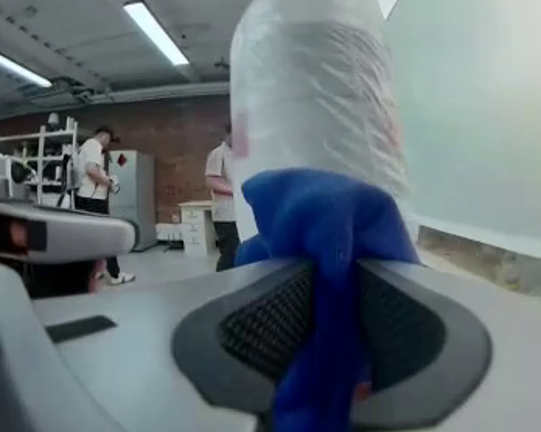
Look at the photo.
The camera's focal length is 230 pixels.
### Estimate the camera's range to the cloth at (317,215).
That's 10.1 centimetres.

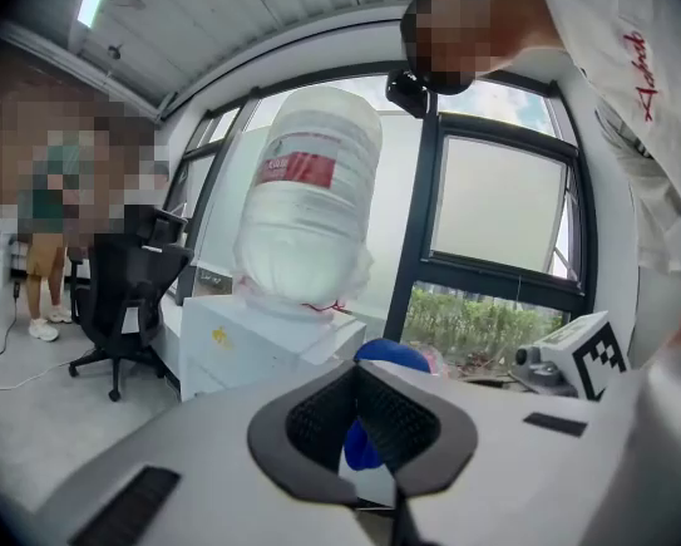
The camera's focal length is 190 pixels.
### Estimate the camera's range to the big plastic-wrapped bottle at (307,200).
That's 28.4 centimetres.

